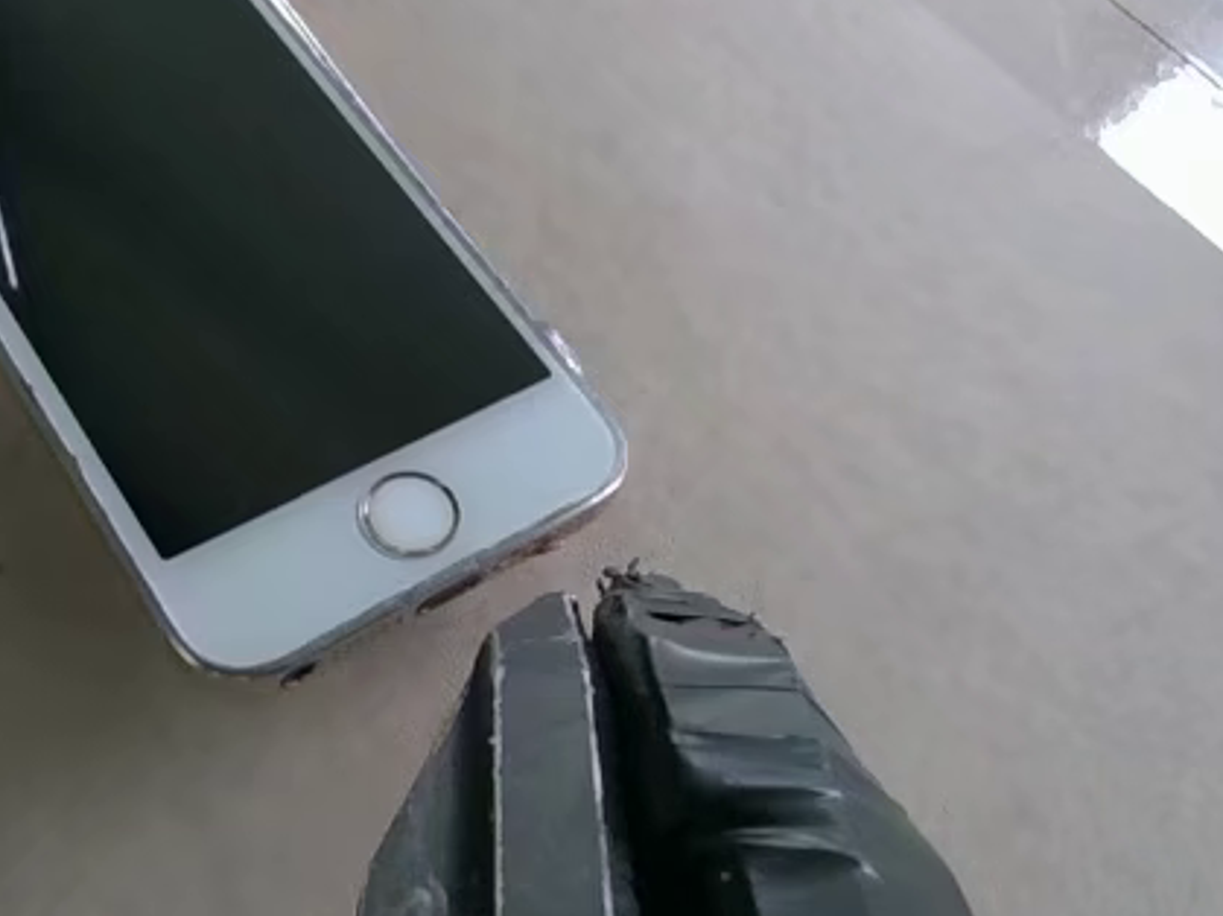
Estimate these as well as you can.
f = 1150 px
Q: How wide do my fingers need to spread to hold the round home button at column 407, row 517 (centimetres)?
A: 1.1 cm
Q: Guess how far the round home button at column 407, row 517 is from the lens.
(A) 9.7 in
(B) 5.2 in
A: (B) 5.2 in
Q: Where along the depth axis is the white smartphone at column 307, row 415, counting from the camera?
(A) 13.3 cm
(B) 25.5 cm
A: (A) 13.3 cm
